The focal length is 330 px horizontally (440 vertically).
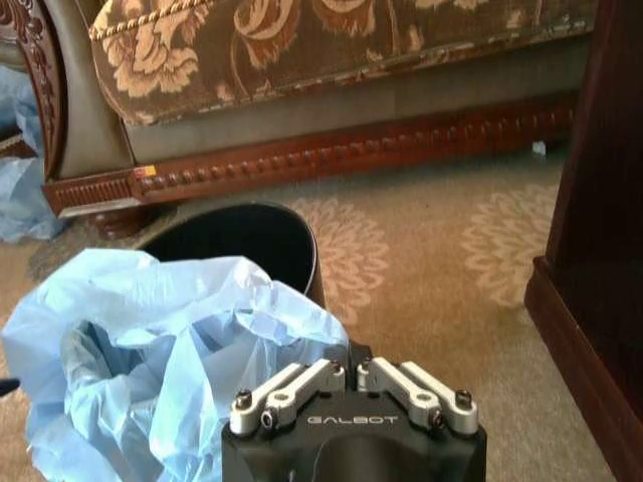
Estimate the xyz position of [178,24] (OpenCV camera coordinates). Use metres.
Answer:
(-0.289, -0.329, 0.642)

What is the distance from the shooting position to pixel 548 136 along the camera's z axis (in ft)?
2.54

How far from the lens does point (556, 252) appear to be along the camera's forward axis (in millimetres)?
496

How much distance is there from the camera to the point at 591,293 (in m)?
0.46

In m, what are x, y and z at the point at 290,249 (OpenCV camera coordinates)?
(-0.039, 0.002, 0.376)

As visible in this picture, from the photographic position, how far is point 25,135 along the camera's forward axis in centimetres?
117.3

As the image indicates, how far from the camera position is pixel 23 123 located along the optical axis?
117.2 cm

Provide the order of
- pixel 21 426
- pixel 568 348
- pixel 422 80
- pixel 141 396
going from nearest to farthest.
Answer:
pixel 141 396 < pixel 568 348 < pixel 21 426 < pixel 422 80

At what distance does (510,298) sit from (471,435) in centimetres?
54.6

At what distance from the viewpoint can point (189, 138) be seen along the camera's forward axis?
0.81 m

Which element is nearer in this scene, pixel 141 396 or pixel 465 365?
pixel 141 396

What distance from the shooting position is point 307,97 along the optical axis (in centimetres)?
76.7

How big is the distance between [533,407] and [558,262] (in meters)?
0.17

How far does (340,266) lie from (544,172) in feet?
1.91

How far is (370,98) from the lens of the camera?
0.76m

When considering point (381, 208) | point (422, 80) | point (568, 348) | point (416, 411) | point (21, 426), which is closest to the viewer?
point (416, 411)

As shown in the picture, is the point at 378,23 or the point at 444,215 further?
the point at 444,215

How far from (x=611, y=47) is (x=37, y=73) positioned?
3.482 feet

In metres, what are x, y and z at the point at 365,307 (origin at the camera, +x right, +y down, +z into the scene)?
(0.077, 0.087, 0.625)

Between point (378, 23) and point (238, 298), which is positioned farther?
point (378, 23)

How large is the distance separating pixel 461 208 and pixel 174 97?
679 mm

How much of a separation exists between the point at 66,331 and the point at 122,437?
4.52 inches

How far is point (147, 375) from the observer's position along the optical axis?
0.22 m
